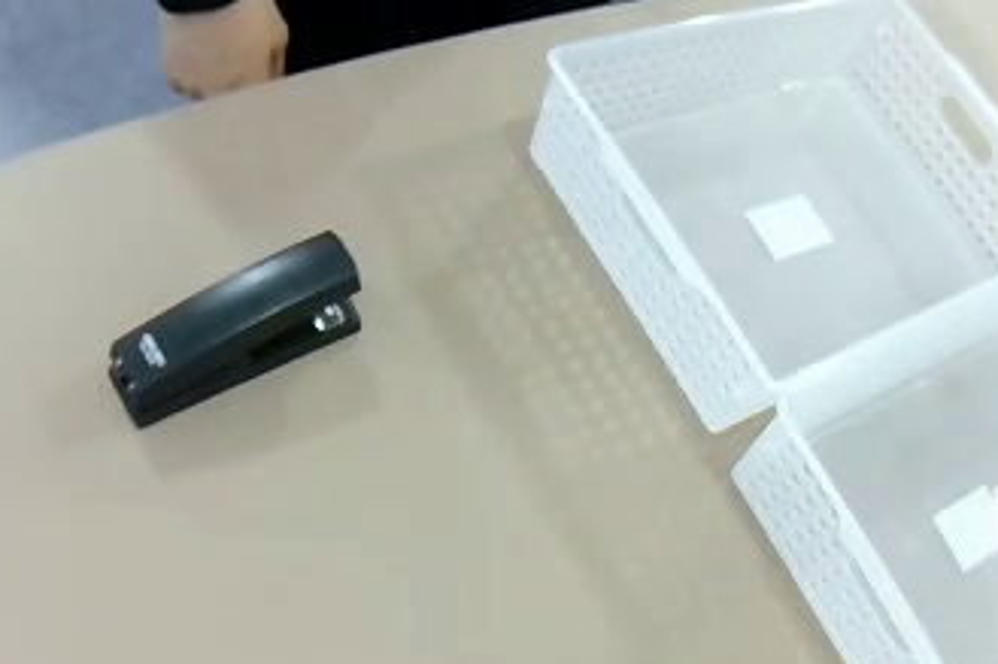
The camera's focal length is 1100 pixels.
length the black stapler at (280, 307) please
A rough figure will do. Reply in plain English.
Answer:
The estimated length of the black stapler at (280, 307) is 0.12 meters.
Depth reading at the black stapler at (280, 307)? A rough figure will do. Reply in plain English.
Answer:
The black stapler at (280, 307) has a depth from the camera of 0.47 meters.
